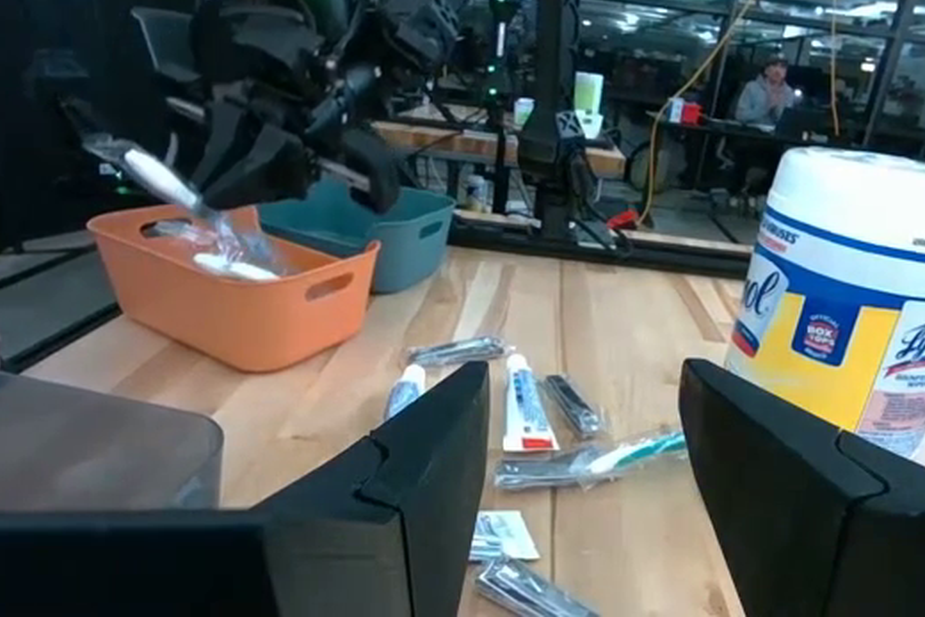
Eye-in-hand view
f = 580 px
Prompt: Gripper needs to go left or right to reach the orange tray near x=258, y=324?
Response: The orange tray? left.

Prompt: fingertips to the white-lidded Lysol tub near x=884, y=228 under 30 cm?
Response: yes

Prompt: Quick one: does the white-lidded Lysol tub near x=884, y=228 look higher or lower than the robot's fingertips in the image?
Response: In the image, the white-lidded Lysol tub near x=884, y=228 appears higher than the robot's fingertips.

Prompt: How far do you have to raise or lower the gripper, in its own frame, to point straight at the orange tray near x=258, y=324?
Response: You'd move 9.9 cm down.

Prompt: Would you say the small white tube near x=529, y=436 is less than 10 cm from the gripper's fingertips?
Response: no

